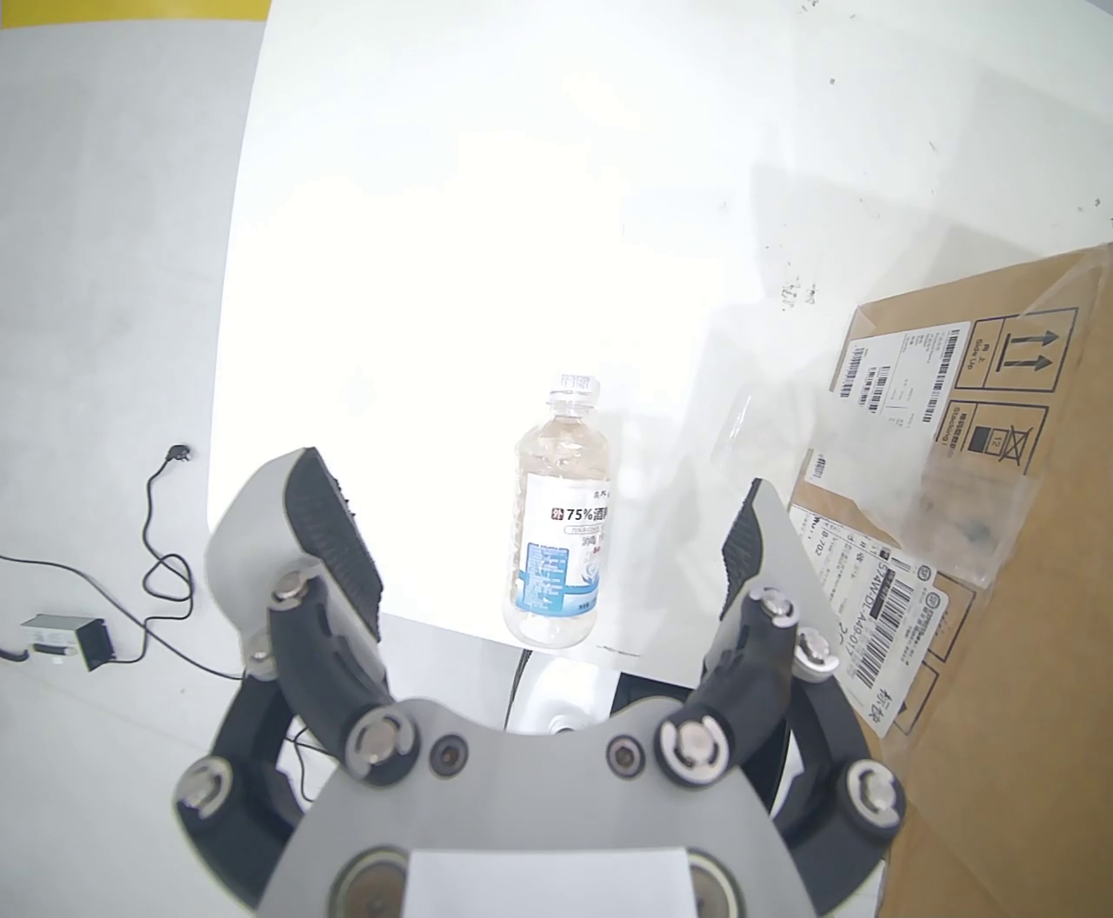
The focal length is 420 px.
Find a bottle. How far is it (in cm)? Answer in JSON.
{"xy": [562, 498], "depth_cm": 25.4}
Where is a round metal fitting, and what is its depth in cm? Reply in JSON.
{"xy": [623, 750], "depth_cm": 5.7}
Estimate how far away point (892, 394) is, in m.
0.22
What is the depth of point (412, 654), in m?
1.04
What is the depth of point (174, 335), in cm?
93.7
